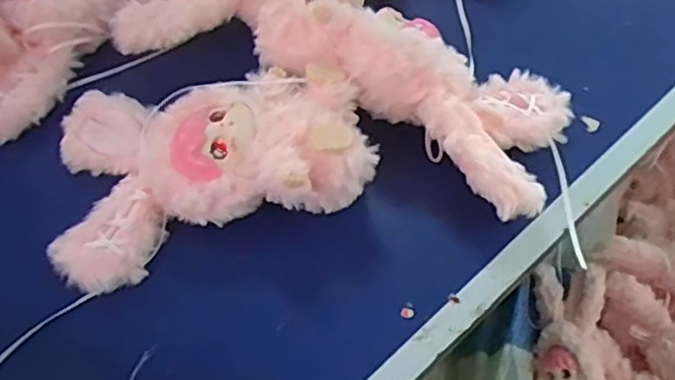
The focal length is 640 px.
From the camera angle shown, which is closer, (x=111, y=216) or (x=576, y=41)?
(x=111, y=216)

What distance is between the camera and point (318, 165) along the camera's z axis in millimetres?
391

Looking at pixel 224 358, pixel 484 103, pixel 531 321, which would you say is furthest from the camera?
pixel 531 321

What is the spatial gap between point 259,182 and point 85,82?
0.205 meters

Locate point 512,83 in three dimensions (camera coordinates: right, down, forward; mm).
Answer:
(128, -78, 463)

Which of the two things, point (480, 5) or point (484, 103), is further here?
point (480, 5)

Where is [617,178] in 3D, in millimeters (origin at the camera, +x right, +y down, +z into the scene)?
(194, -8, 441)

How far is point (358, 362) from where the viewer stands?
14.85 inches

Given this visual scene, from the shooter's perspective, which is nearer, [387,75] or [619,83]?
[387,75]

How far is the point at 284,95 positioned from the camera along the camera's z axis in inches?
16.74

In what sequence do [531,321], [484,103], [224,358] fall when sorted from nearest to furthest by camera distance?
[224,358] < [484,103] < [531,321]

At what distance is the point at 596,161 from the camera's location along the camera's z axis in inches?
17.55

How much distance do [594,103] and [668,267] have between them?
44.4 centimetres

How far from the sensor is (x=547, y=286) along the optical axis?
0.841 m

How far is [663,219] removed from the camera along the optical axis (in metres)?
0.906

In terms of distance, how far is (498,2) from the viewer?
530mm

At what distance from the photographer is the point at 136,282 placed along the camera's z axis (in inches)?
16.10

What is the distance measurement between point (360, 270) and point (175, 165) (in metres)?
0.137

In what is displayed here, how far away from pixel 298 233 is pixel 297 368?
0.090 meters

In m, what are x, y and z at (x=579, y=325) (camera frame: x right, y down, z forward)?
(0.309, 0.173, 0.809)

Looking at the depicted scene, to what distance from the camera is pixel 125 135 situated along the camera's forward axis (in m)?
0.444

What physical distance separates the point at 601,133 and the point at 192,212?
29.5cm

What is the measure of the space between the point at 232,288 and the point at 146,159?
0.103 m
